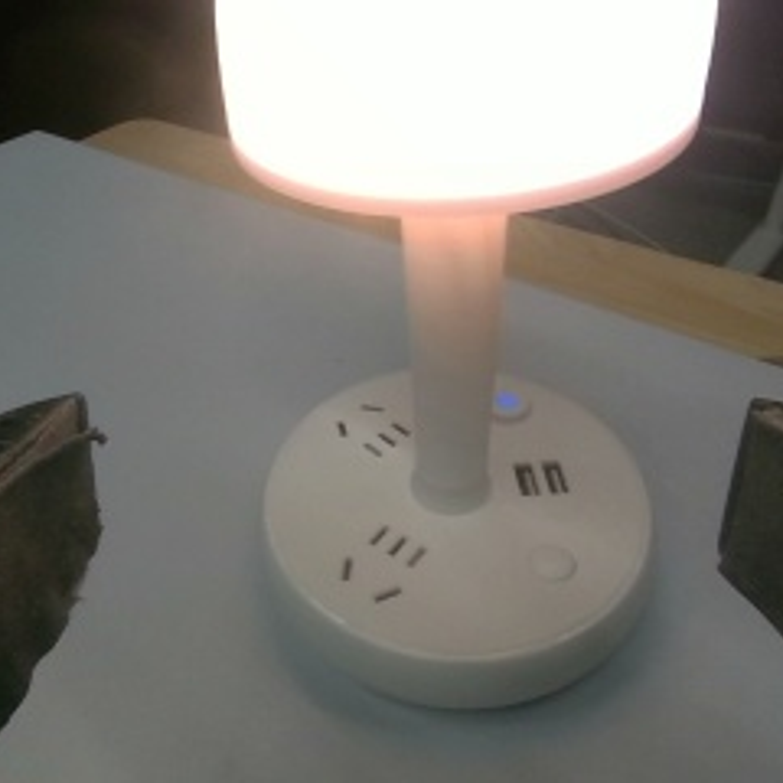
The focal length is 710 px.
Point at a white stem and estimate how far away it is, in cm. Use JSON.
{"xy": [455, 246], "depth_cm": 15.0}
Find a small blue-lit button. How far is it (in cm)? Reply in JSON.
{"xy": [510, 402], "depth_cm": 23.8}
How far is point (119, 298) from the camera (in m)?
0.364
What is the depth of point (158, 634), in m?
0.217
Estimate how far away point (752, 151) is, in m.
1.883
